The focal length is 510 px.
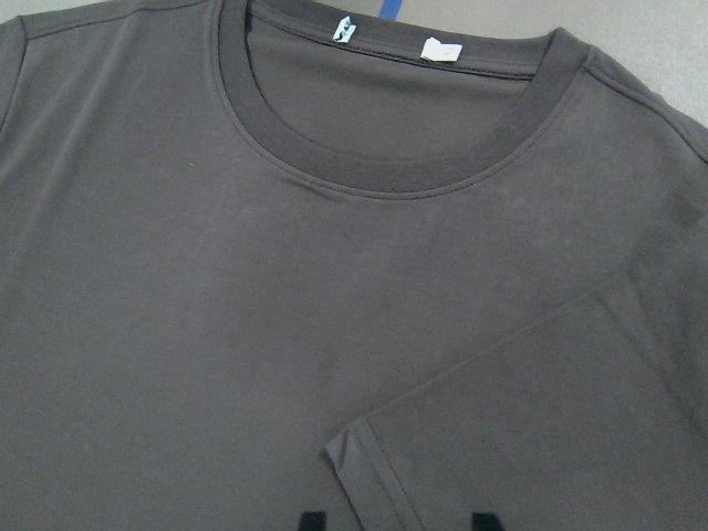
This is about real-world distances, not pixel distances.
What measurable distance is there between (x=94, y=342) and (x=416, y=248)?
164 mm

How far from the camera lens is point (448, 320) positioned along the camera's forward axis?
23.3cm

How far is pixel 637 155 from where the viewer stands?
0.797 feet

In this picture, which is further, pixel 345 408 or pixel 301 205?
pixel 301 205

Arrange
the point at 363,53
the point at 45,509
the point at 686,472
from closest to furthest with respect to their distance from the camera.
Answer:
1. the point at 686,472
2. the point at 45,509
3. the point at 363,53

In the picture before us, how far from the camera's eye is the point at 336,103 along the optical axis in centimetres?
27.1

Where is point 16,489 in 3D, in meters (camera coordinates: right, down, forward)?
(-0.158, 0.105, 0.237)

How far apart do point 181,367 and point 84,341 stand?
0.05 metres

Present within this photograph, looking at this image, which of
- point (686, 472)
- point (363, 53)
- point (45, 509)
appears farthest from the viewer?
point (363, 53)

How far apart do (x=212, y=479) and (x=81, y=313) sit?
0.11m

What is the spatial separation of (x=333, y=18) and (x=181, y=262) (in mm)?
158

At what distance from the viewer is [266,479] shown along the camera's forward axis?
0.22 metres

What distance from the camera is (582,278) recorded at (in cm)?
23.1

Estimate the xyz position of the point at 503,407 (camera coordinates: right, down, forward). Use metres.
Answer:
(0.064, 0.062, 0.219)

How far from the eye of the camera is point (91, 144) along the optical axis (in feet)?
0.93

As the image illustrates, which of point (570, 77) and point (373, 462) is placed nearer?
point (373, 462)

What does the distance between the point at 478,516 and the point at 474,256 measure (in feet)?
0.37

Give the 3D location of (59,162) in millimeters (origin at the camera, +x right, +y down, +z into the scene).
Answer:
(-163, -56, 282)

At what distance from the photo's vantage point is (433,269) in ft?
0.79

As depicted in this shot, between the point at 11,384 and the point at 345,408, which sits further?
the point at 11,384

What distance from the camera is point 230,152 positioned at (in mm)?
271

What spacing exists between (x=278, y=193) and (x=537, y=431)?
164 mm

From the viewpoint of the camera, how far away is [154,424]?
0.24 metres
